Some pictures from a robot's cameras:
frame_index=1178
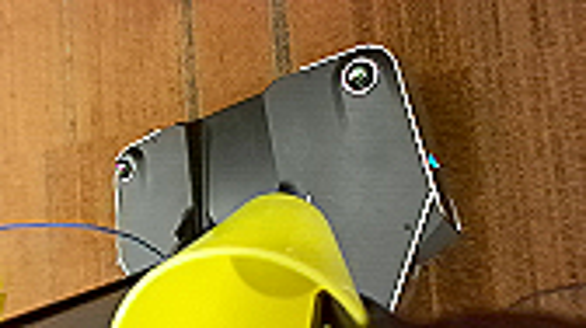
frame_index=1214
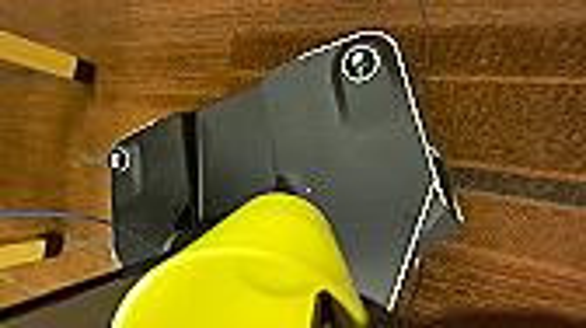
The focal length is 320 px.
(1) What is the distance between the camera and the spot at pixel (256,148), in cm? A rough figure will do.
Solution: 57 cm
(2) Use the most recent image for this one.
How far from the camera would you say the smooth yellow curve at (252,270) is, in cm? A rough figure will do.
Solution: 14 cm
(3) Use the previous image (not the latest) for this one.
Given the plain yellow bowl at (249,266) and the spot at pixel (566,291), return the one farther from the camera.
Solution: the spot at pixel (566,291)
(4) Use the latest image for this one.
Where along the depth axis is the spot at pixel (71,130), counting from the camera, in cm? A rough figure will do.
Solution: 119 cm
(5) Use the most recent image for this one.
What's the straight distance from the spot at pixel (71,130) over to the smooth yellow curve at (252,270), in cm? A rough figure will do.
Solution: 134 cm
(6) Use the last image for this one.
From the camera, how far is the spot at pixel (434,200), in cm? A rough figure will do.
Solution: 41 cm
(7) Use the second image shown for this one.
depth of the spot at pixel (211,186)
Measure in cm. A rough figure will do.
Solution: 60 cm
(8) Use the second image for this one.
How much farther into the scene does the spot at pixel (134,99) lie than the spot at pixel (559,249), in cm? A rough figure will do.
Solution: 47 cm
